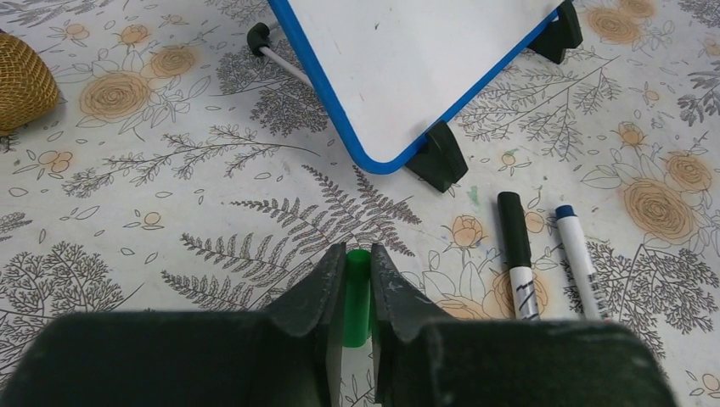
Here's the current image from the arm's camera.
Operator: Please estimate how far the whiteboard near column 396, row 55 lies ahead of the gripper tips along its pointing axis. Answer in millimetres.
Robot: 84 millimetres
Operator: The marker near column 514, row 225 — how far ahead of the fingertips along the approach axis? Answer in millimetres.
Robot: 30 millimetres
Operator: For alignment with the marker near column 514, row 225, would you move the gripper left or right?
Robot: right
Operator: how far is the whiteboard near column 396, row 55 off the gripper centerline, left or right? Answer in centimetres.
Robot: 1.8 centimetres to the right
